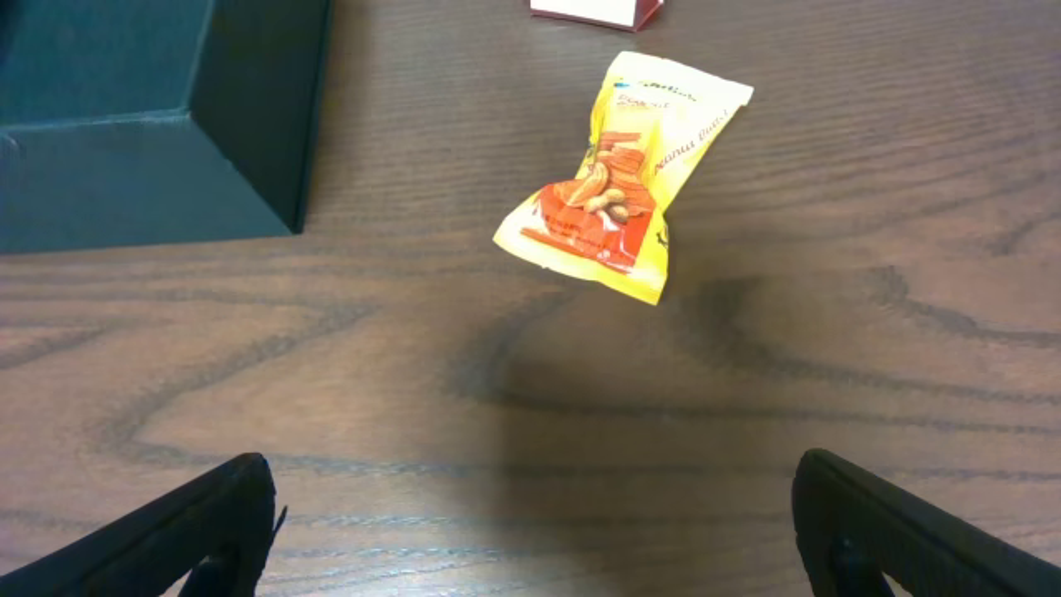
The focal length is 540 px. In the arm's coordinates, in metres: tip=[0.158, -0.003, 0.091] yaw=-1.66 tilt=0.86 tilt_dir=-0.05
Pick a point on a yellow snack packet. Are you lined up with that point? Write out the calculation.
Yellow snack packet: at (587, 226)
Where the gripper would land if lowered straight down: (540, 516)
Gap right in the picture ≈ 0.019 m
Gap up in the picture ≈ 0.097 m
Picture right, in the arm's axes = (cos(yaw), sin(yaw)) = (cos(-1.66), sin(-1.66)) = (-0.089, -0.996)
Picture up, in the arm's axes = (-sin(yaw), cos(yaw)) = (0.996, -0.089)
Move = gap right · picture right + gap up · picture up = 0.019 · (-0.089, -0.996) + 0.097 · (0.996, -0.089) = (0.095, -0.028) m
New position = tip + move = (0.158, -0.003) + (0.095, -0.028) = (0.253, -0.031) m
Length of the move = √(0.095² + (-0.028)²) = 0.099 m
Lined up (within 0.02 m)? 0.099 ≥ 0.02, so no
